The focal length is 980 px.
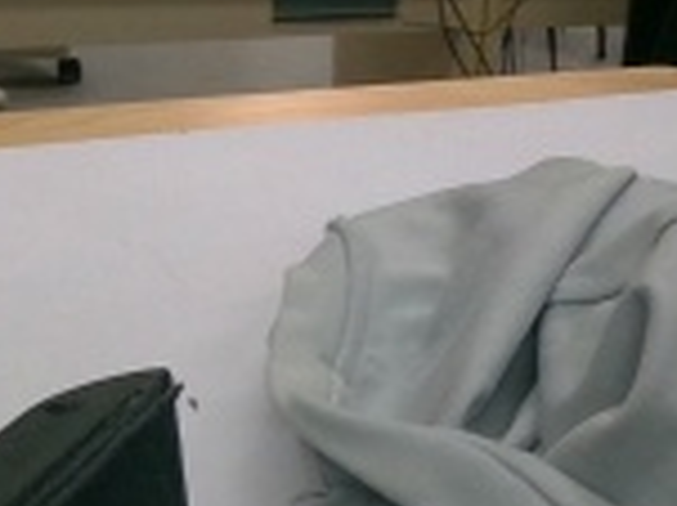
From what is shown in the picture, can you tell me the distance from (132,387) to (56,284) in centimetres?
27.3

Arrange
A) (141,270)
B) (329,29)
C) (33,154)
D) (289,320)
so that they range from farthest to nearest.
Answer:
1. (329,29)
2. (33,154)
3. (141,270)
4. (289,320)

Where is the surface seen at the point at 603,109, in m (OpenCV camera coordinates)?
(0.147, -0.080, 0.533)

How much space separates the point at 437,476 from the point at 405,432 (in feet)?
0.04

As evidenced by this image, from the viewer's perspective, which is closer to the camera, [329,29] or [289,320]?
[289,320]

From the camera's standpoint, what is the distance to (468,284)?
0.878 feet

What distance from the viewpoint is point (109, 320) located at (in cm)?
33.5

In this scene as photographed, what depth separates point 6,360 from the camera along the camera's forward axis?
0.32 metres

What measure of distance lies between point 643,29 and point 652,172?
2.783 feet

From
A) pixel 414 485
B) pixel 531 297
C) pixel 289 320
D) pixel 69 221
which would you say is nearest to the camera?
pixel 414 485

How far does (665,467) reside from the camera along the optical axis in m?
0.18

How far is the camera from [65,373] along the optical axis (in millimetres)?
311

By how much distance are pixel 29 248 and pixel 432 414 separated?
0.20 meters

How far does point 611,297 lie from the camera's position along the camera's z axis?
0.23 m

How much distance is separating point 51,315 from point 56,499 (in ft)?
0.89

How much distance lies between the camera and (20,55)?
2209mm

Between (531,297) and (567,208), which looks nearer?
(531,297)

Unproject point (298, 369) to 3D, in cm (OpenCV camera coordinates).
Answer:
(-0.9, 2.9, 24.3)

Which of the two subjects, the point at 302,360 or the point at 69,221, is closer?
the point at 302,360

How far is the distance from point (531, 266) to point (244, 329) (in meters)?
0.12

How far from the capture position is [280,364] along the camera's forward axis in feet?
0.80

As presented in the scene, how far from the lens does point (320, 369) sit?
24.8 cm

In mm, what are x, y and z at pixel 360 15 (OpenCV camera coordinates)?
(43, -366, 1575)
